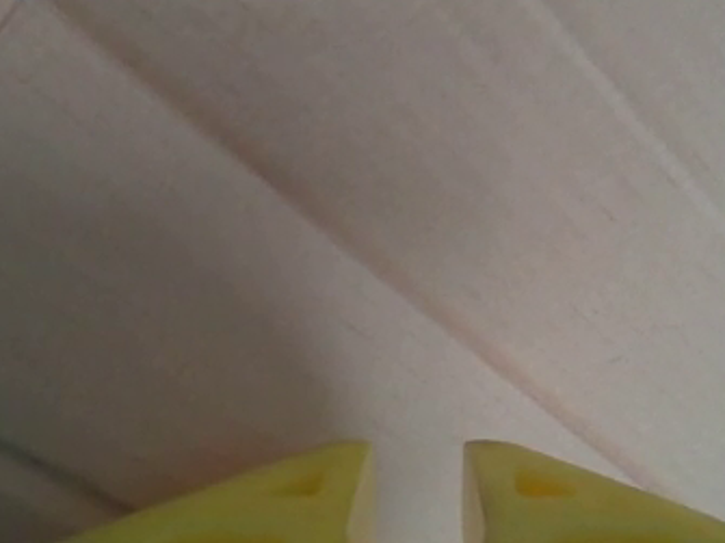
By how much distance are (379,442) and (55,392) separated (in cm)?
3.9

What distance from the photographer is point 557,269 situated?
0.342ft

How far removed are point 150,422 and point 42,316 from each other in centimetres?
1.7

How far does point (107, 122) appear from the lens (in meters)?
0.081

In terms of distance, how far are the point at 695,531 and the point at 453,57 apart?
0.050 metres

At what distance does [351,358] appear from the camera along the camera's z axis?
3.96 inches

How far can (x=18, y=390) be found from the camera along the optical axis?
9.0cm

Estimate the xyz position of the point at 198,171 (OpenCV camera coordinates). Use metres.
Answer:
(-0.017, -0.010, 0.086)

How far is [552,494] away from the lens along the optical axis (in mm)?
79

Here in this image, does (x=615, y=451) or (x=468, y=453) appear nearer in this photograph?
(x=468, y=453)

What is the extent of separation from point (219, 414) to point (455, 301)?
0.099 feet

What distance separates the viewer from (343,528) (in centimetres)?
7.3

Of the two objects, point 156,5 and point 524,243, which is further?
point 524,243

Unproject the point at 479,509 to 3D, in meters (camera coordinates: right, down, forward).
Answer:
(0.010, 0.021, 0.077)

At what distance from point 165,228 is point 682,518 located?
0.055 meters

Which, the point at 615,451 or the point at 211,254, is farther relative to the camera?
the point at 615,451

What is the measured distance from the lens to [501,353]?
10.8 centimetres

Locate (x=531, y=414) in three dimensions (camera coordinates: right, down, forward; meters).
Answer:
(0.022, 0.019, 0.113)

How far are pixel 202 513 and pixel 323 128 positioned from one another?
0.127ft

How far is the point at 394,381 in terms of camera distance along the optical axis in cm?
10.4

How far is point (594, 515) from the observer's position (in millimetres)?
73
